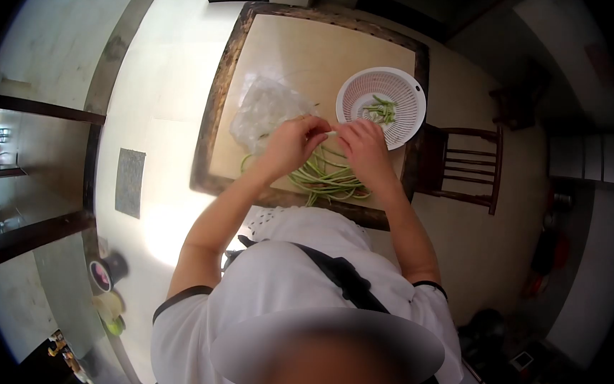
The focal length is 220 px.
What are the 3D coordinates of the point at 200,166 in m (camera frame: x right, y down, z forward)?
(-0.339, -0.081, 0.635)

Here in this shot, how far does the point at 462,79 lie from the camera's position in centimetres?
139.8

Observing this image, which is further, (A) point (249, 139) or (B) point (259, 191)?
(A) point (249, 139)

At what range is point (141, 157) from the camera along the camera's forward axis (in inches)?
48.41

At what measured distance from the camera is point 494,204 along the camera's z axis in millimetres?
702

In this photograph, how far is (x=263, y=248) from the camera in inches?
10.58

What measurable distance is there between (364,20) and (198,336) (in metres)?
0.927

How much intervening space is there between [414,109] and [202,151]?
2.180 ft

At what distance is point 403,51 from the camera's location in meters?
0.614

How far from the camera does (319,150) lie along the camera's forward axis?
62.9 cm

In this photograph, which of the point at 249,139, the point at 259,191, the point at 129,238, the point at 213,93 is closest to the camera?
the point at 259,191

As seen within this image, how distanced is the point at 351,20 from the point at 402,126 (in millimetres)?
444

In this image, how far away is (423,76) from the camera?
0.623 metres

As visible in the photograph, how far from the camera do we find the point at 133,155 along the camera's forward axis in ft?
4.009

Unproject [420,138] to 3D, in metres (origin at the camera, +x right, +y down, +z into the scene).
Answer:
(0.378, -0.178, 0.646)

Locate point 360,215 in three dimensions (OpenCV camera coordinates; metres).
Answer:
(0.166, 0.075, 0.668)

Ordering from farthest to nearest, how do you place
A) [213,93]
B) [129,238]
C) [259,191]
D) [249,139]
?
1. [129,238]
2. [213,93]
3. [249,139]
4. [259,191]

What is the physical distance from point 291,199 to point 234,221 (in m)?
0.346

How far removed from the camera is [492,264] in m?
1.933

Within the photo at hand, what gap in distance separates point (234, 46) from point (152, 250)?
1.447m

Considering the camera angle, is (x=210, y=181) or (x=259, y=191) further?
(x=210, y=181)

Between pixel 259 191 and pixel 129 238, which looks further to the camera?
pixel 129 238

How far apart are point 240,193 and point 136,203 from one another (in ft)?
4.937
